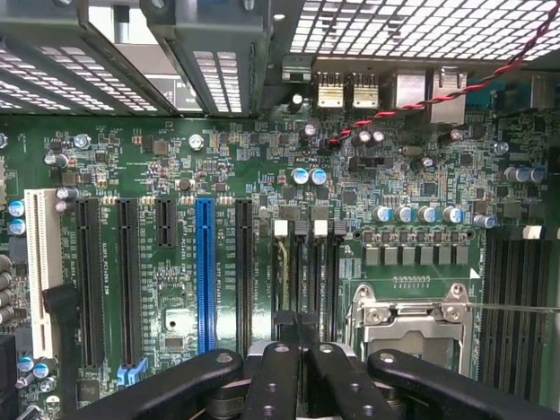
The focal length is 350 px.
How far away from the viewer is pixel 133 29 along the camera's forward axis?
0.196 meters

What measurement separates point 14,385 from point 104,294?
0.065 metres

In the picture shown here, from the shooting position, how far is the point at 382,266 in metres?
0.201

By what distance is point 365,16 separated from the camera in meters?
0.117

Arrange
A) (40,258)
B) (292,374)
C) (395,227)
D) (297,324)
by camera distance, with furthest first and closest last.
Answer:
(395,227) → (40,258) → (297,324) → (292,374)

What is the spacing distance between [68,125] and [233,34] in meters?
0.139

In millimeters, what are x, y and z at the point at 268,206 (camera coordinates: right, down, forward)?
(-6, -2, 193)

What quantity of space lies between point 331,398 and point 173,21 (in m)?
0.096

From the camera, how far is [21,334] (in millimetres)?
184

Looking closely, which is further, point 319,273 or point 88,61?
point 319,273

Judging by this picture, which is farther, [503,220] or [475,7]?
[503,220]

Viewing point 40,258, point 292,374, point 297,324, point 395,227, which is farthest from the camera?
point 395,227

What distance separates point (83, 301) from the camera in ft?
0.598

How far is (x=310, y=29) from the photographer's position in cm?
12.7

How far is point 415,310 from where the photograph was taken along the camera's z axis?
0.660 ft

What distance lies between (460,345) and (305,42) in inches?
7.27

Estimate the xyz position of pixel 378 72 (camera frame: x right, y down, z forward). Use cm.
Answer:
(4.7, -6.6, 16.9)

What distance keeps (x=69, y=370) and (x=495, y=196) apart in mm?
255

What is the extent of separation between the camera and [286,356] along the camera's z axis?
0.102 meters

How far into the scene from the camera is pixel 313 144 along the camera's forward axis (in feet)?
0.632

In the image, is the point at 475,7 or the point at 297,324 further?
the point at 297,324

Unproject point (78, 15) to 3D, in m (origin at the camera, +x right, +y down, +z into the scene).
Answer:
(-0.045, -0.044, 0.078)

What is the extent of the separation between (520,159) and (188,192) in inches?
7.47
